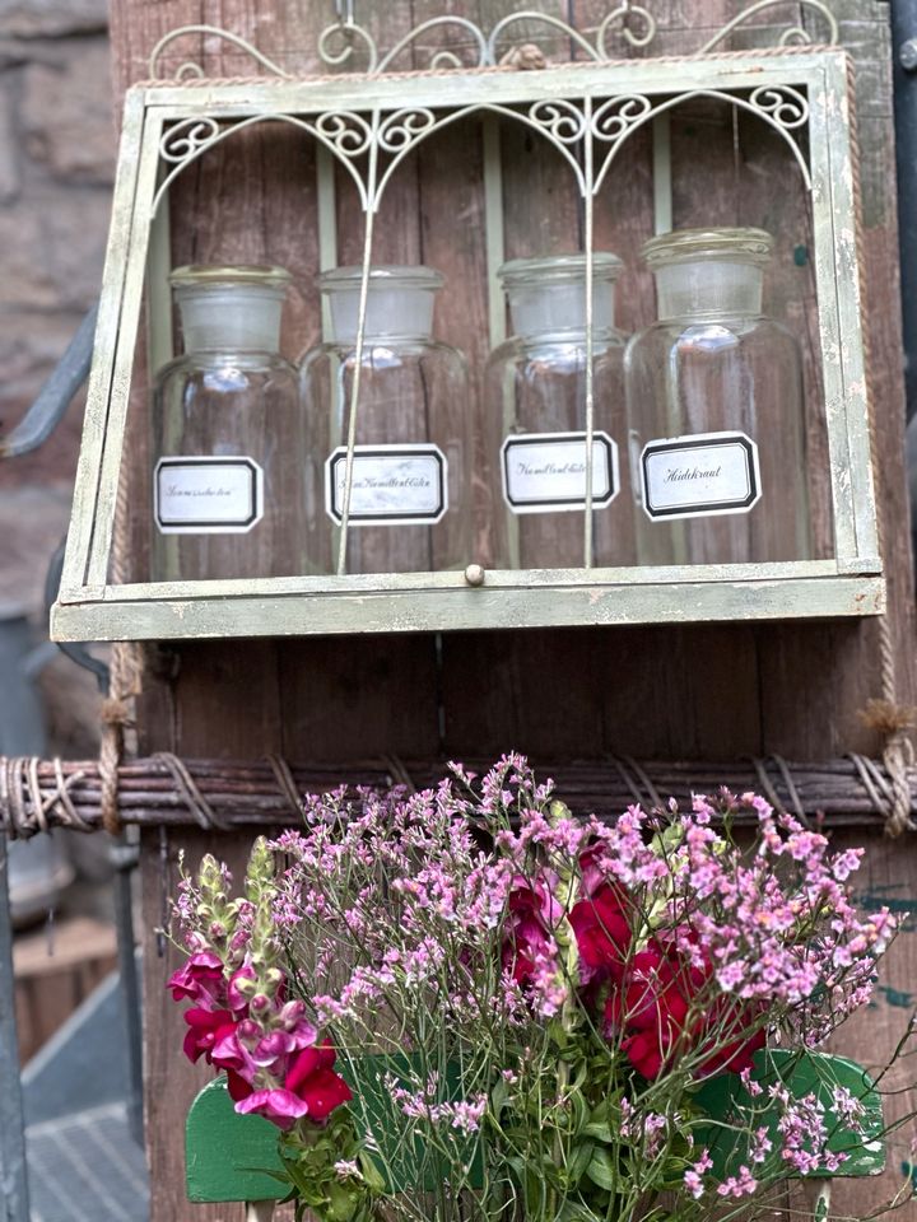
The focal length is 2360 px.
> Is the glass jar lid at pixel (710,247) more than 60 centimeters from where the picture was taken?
Yes
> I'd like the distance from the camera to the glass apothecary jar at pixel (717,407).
Somewhere near 117 centimeters.
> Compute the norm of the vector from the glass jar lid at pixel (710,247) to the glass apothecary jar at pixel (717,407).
Best guess: 8 centimeters.
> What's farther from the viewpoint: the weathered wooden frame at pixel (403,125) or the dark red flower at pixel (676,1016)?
That's the weathered wooden frame.
